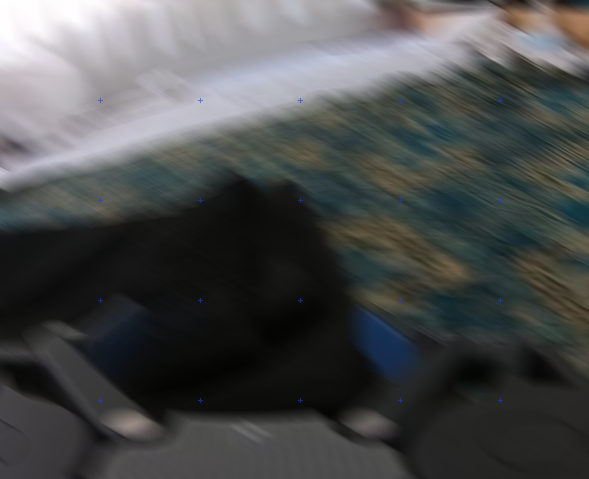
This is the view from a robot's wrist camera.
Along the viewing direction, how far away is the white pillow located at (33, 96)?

96.8 centimetres

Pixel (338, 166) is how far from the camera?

39.7 centimetres

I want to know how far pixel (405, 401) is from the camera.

6.7 centimetres

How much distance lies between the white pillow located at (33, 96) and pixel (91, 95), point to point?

57.3 centimetres

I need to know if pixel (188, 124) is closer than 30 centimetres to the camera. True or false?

false

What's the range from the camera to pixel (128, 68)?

150.1 centimetres

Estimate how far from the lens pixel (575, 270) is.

18.4 centimetres

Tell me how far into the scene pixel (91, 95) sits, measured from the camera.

149.9 centimetres

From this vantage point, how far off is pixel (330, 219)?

30.5 centimetres

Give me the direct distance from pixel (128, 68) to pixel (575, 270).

172.9 centimetres

